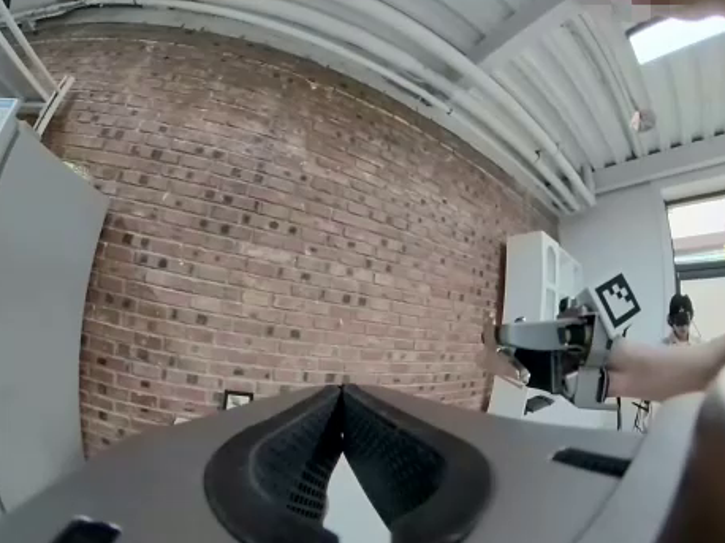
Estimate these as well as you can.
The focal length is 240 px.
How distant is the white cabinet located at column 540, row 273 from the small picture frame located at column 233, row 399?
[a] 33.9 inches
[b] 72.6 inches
b
